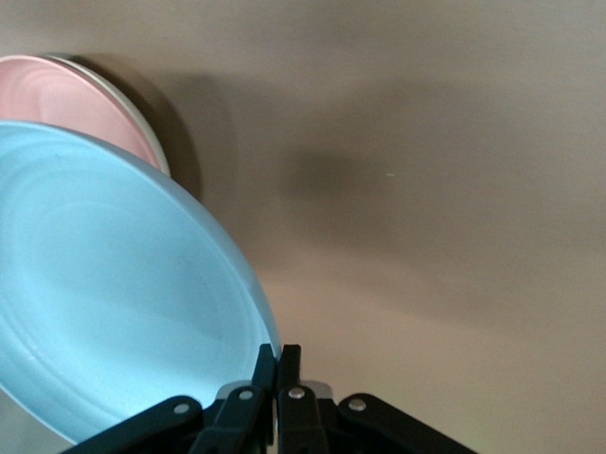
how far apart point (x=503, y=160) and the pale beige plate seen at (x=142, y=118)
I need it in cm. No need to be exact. 29 centimetres
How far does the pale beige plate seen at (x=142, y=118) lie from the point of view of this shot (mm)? 323 millimetres
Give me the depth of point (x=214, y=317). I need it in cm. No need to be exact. 19 centimetres
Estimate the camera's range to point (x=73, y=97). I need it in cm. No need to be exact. 33 centimetres
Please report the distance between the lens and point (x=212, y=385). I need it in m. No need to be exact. 0.20 metres
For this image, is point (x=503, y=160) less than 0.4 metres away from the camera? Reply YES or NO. YES
